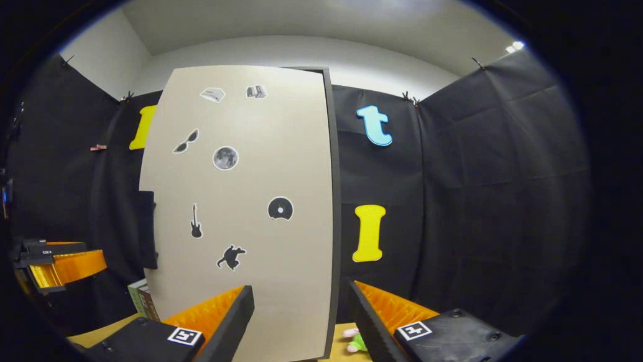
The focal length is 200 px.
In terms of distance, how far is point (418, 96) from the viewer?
3.723ft

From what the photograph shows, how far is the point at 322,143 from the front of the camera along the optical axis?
1.140 ft

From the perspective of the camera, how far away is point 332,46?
1.137 m

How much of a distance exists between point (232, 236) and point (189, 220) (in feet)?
0.241

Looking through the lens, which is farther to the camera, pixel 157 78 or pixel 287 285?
pixel 157 78

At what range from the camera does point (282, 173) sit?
313mm

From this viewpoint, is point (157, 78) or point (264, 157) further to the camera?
point (157, 78)

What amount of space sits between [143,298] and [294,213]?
525 mm

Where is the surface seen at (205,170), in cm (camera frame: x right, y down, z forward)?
(-17.9, -2.2, 27.3)

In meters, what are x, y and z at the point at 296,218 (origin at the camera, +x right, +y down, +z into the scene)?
(-0.039, 0.066, 0.305)

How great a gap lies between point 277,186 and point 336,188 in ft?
0.329

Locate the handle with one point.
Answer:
(147, 228)

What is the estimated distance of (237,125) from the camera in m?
0.303

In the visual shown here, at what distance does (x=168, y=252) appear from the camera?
0.225 m

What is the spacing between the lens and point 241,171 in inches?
11.48

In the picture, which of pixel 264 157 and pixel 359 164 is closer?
pixel 264 157

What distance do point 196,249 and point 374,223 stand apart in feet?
2.473

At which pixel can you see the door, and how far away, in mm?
(243,216), 279 mm

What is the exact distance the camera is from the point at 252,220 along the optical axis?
0.926ft
